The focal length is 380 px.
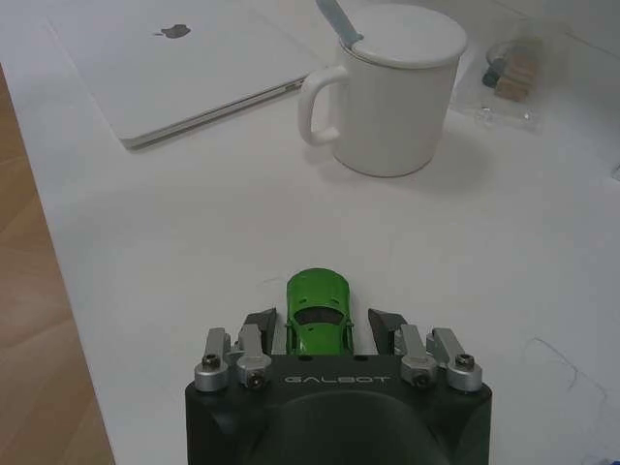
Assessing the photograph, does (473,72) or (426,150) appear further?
(473,72)

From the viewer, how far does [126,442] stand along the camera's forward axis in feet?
0.622

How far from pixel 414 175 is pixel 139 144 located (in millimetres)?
234

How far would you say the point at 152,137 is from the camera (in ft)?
1.064

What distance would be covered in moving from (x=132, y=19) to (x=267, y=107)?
0.766 feet

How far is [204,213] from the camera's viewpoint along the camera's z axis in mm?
281

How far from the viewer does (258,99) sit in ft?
1.182

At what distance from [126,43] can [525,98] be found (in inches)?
16.51

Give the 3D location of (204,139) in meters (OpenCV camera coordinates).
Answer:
(-0.088, -0.084, 0.331)

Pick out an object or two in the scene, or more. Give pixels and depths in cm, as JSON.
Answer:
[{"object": "laptop", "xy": [184, 69], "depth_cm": 38.1}, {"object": "white table", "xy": [174, 233], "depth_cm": 27.0}, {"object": "white lidded mug", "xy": [388, 97], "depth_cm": 25.1}, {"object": "tiny green toy car", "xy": [317, 308], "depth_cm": 20.8}]

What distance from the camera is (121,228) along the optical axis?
0.893 feet

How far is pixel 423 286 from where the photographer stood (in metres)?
0.246

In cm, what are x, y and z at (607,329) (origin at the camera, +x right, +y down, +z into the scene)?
(18.4, 5.8, 22.8)

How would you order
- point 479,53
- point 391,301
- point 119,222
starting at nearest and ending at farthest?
point 391,301 < point 119,222 < point 479,53

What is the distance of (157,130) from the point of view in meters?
0.324

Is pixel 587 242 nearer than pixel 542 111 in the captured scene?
Yes

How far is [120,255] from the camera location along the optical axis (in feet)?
0.848

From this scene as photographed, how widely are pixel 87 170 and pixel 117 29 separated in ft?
0.738
